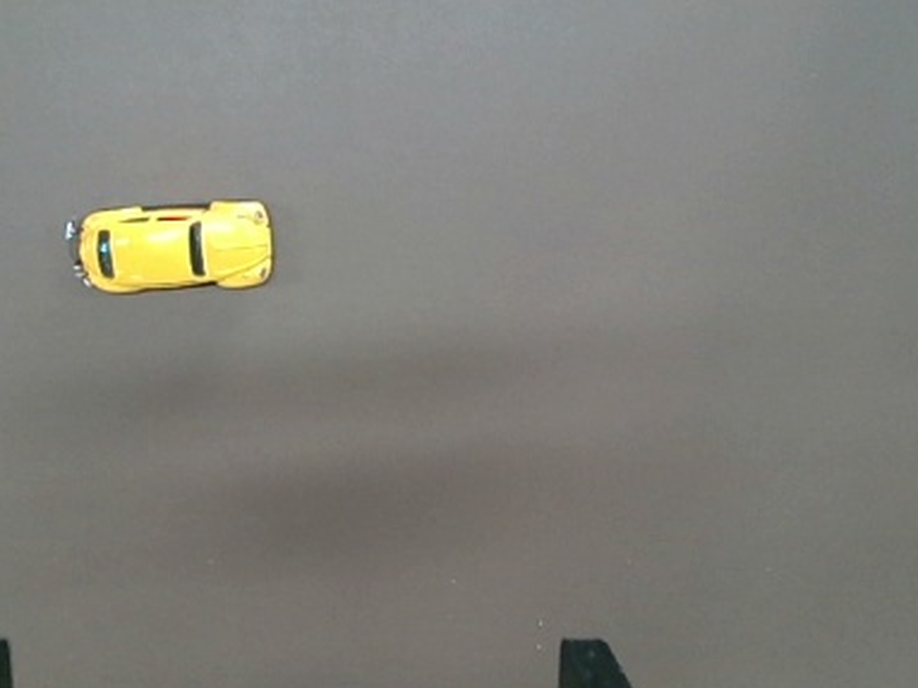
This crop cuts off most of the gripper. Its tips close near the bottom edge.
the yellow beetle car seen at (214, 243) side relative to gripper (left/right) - Left.
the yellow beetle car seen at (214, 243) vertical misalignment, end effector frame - 6.7 centimeters up.
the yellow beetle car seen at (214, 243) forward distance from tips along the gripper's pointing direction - 34.5 centimeters.
